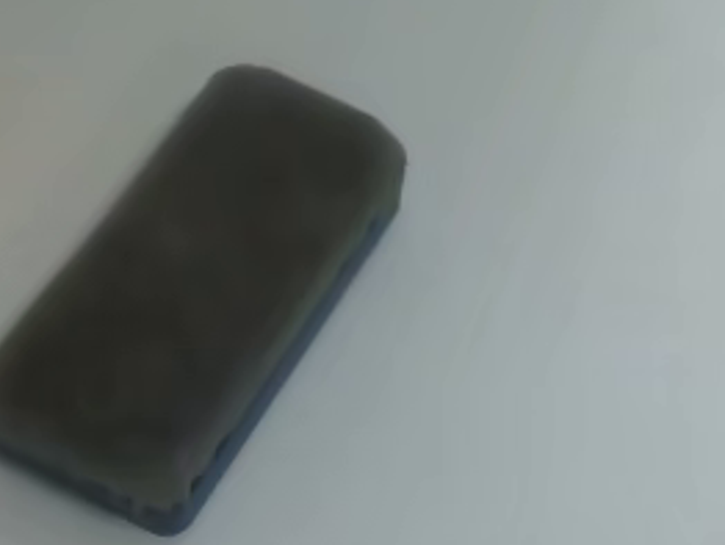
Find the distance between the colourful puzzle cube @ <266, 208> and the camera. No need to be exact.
No colourful puzzle cube in view
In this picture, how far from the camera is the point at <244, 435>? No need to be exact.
35 cm
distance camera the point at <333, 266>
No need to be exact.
36 cm
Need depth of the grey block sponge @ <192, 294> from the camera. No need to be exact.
35 cm
